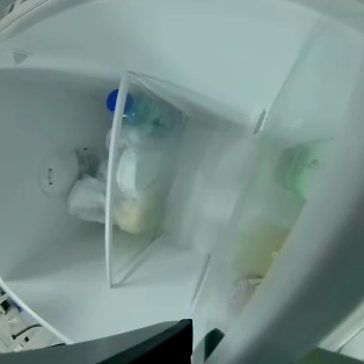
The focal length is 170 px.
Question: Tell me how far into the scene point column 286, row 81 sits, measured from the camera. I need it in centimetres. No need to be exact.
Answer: 15 cm or so.

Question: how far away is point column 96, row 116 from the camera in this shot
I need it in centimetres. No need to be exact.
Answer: Looks like 47 cm.

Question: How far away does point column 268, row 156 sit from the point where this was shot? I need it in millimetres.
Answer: Around 419 mm.

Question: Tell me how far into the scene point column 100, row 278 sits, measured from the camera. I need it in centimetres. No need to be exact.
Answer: It's roughly 36 cm from the lens.

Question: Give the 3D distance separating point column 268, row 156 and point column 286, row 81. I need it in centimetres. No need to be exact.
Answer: 29 cm

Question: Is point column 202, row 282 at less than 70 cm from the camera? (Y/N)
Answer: Y

